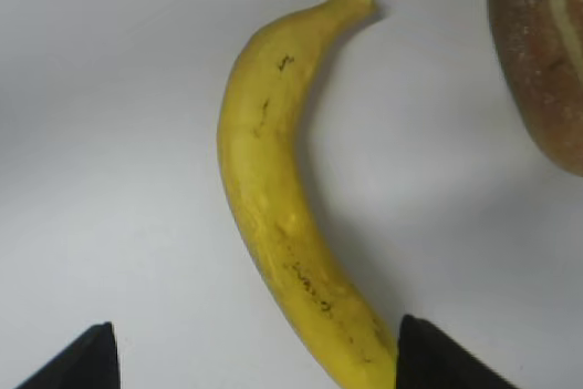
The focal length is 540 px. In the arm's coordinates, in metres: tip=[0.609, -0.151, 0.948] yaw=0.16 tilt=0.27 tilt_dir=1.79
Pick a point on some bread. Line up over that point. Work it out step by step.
Bread: pixel (558, 78)
Where the gripper would land: (255, 261)
Offset right in the picture ≈ 0.117 m
Offset up in the picture ≈ 0.074 m
Picture right, in the arm's axes = (cos(yaw), sin(yaw)) = (cos(0.16), sin(0.16)) = (0.987, 0.159)
Picture up, in the arm's axes = (-sin(yaw), cos(yaw)) = (-0.159, 0.987)
Move = offset right × picture right + offset up × picture up = 0.117 × (0.987, 0.159) + 0.074 × (-0.159, 0.987) = (0.104, 0.092) m
Goal = tip + move = (0.609, -0.151) + (0.104, 0.092) = (0.713, -0.059) m
Length of the move = √(0.104² + 0.092²) = 0.139 m
Lined up to begin with (within 0.02 m)? 0.139 ≥ 0.02, so no
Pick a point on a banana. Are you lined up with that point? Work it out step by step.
Banana: pixel (287, 222)
Where the gripper would land: (255, 261)
Offset right in the picture ≈ 0.014 m
Offset up in the picture ≈ 0.017 m
Picture right, in the arm's axes = (cos(yaw), sin(yaw)) = (cos(0.16), sin(0.16)) = (0.987, 0.159)
Picture up, in the arm's axes = (-sin(yaw), cos(yaw)) = (-0.159, 0.987)
Move = offset right × picture right + offset up × picture up = 0.014 × (0.987, 0.159) + 0.017 × (-0.159, 0.987) = (0.011, 0.019) m
Goal = tip + move = (0.609, -0.151) + (0.011, 0.019) = (0.620, -0.132) m
Length of the move = √(0.011² + 0.019²) = 0.022 m
Lined up (within 0.02 m)? 0.022 ≥ 0.02, so no
